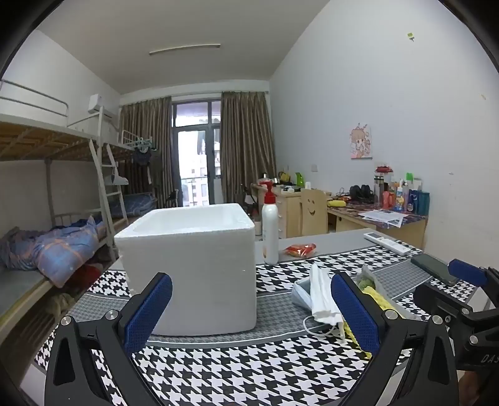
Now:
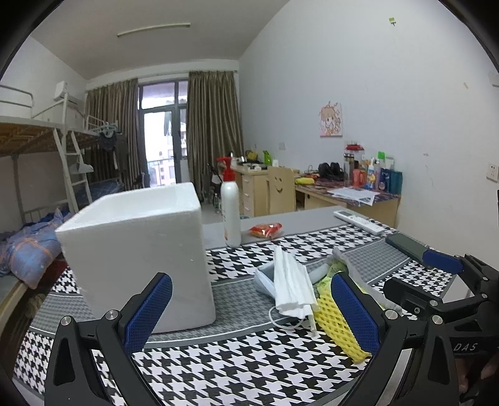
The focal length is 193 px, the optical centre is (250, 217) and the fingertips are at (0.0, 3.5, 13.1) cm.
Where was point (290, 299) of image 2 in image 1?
[325, 308]
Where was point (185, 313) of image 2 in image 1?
[227, 319]
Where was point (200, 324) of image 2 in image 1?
[240, 329]
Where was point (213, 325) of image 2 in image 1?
[253, 331]
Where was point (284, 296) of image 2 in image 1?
[319, 306]
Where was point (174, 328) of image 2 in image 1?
[215, 332]
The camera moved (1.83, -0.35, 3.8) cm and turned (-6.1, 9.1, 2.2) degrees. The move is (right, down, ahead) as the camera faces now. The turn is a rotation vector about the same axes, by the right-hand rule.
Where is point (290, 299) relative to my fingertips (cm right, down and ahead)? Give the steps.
In image 1: (325, 308)
Lens distortion: too large to triangulate
Estimated depth: about 20.7 cm
Right of the camera: about 4.6 cm
Down from the camera: about 9.5 cm
From the fingertips = (right, down, depth) - fingertips = (4.6, 9.5, 20.7) - (0.0, 3.5, 13.1) = (4.6, 6.0, 7.6) cm
Would the fingertips close on that exact spot? no
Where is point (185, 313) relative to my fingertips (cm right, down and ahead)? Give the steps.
In image 1: (227, 319)
Lens distortion: too large to triangulate
Estimated depth: about 20.5 cm
Right of the camera: about -8.0 cm
Down from the camera: about 11.7 cm
From the fingertips = (right, down, depth) - fingertips = (-8.0, 11.7, 20.5) - (0.0, 3.5, 13.1) = (-8.0, 8.2, 7.4) cm
Would the fingertips close on that exact spot? no
